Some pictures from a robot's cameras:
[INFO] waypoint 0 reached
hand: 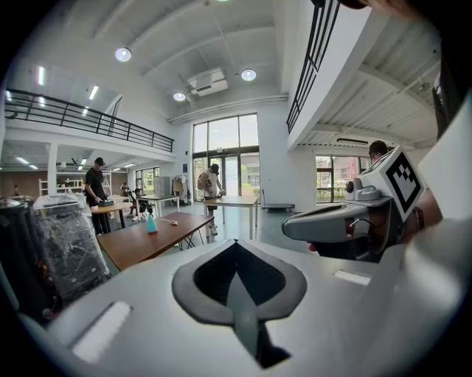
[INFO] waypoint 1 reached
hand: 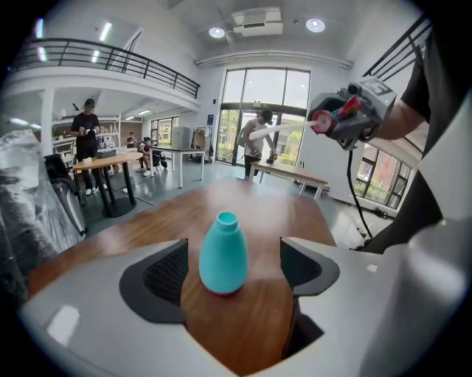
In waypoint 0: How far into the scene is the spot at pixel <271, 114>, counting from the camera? 419 cm
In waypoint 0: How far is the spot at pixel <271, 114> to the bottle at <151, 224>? 529 cm
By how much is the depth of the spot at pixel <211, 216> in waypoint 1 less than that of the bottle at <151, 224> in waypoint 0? 38 cm
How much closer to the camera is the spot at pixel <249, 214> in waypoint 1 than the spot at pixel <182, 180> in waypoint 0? 478 cm
